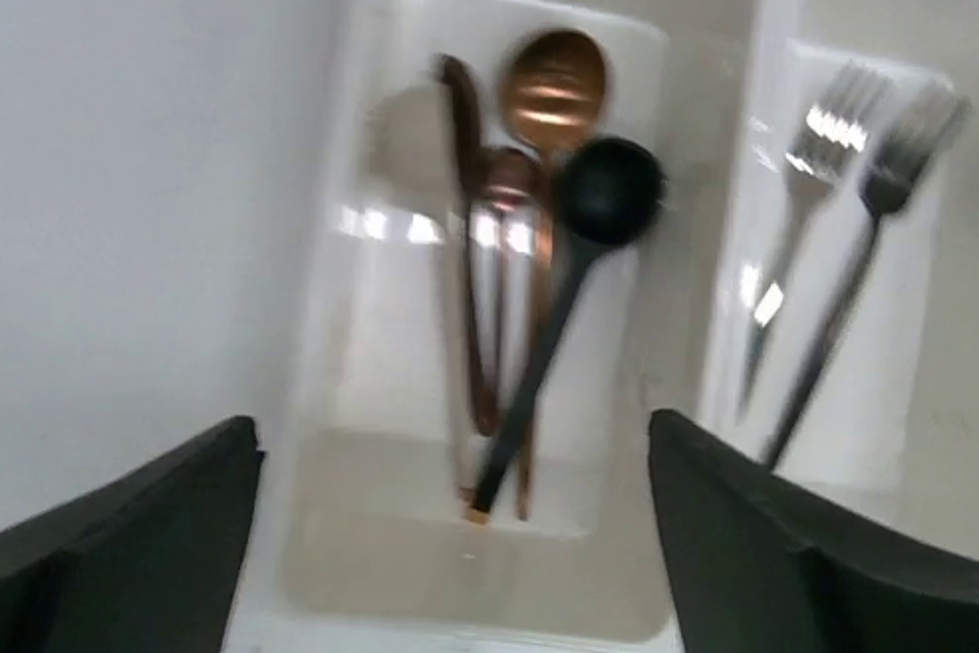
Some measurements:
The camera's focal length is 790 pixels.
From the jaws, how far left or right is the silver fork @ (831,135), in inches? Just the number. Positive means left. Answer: -7
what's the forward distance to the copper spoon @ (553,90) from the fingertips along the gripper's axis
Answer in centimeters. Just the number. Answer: 21
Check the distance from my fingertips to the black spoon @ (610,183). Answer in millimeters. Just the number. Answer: 202
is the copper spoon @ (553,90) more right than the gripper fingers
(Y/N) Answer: Y
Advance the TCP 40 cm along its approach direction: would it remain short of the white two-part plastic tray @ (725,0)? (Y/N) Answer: N
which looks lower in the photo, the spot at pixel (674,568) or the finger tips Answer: the spot at pixel (674,568)
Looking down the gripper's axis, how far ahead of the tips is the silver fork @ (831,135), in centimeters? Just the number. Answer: 22
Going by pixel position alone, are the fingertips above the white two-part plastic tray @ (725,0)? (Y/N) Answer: N
